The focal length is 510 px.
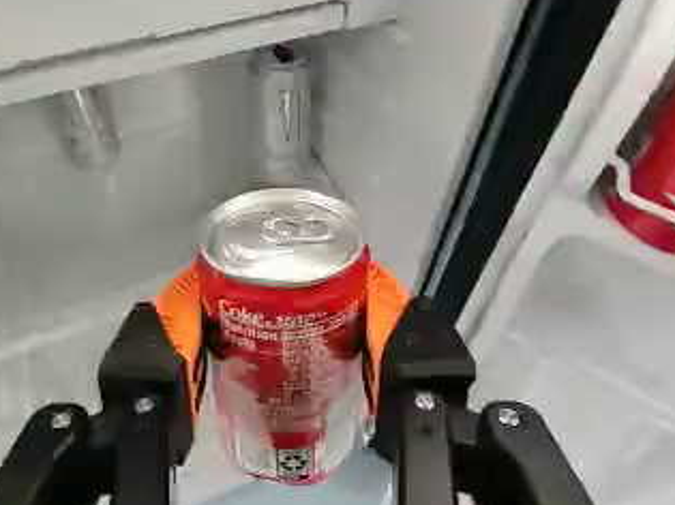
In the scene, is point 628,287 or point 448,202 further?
point 448,202

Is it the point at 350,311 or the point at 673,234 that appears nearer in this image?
the point at 350,311

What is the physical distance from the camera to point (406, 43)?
35.9 centimetres

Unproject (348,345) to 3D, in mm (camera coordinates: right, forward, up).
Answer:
(3, 180, -31)

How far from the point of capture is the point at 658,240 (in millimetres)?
255

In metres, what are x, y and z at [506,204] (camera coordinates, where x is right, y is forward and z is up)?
(0.115, 0.363, 0.034)

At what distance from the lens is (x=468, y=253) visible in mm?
409

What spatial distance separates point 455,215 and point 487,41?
0.476 ft

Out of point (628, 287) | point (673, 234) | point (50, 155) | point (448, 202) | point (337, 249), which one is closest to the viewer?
point (337, 249)

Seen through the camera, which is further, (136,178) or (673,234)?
(136,178)

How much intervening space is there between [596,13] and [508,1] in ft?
0.143

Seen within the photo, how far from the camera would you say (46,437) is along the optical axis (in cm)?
11.6

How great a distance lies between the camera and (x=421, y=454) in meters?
0.122

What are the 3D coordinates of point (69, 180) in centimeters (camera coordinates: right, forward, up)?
(-31.9, 57.7, 8.4)

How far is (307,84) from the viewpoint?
1.787 ft

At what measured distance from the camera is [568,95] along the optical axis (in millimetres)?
292

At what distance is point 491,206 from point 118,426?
1.005 feet

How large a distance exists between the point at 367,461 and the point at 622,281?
23.30 inches

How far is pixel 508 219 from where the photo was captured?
14.36 inches

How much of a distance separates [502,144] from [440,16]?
3.60 inches

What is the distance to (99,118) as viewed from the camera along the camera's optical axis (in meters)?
0.541

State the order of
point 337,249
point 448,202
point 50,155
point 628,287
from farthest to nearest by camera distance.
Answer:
point 50,155 > point 448,202 > point 628,287 > point 337,249

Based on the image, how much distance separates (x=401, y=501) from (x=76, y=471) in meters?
0.072
